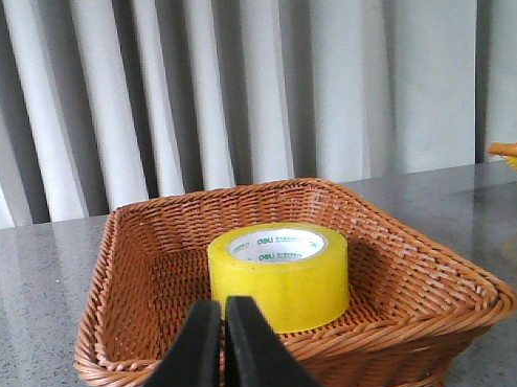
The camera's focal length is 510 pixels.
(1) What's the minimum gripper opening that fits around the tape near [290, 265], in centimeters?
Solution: 10.4 centimeters
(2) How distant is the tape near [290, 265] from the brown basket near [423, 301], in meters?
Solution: 0.092 meters
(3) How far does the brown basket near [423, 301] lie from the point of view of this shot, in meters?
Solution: 0.347 meters
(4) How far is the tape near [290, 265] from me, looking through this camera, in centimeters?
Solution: 36.4 centimeters
